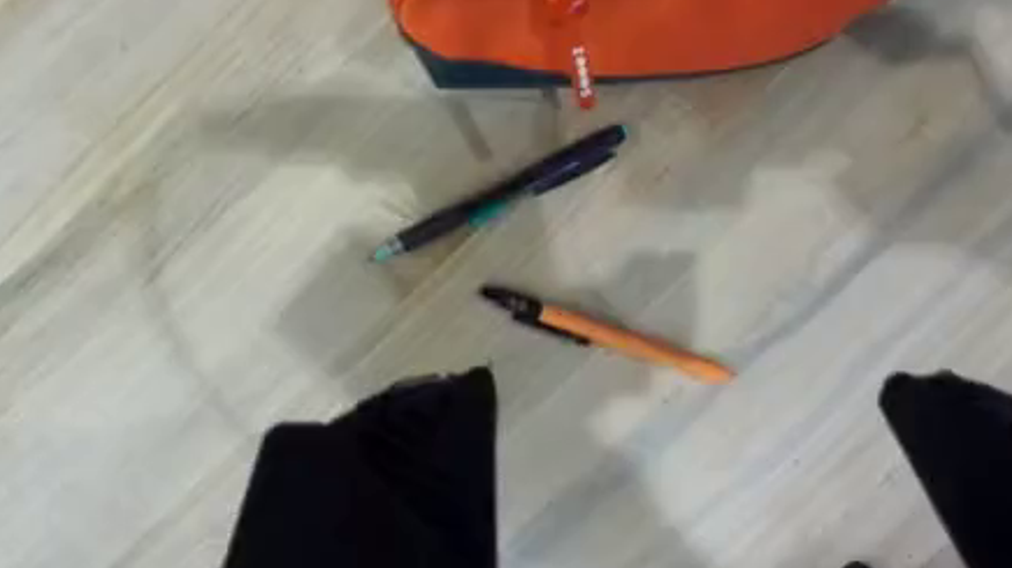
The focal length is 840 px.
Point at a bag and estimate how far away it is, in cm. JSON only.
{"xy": [646, 8], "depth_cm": 35.7}
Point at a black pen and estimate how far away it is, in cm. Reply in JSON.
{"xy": [507, 195], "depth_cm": 42.9}
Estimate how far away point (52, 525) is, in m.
0.430
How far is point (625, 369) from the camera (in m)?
0.457
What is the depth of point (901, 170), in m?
0.461
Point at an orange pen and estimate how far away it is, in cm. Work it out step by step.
Position in the image: (611, 337)
Opposite edges: (482, 296), (732, 375)
Size in the image = √((732 − 482)² + (375 − 296)²) = 262 px
Real size ≈ 14.2 cm
Depth = focal length × real size ÷ size in the image = 840 × 14.2 ÷ 262 = 45.5 cm
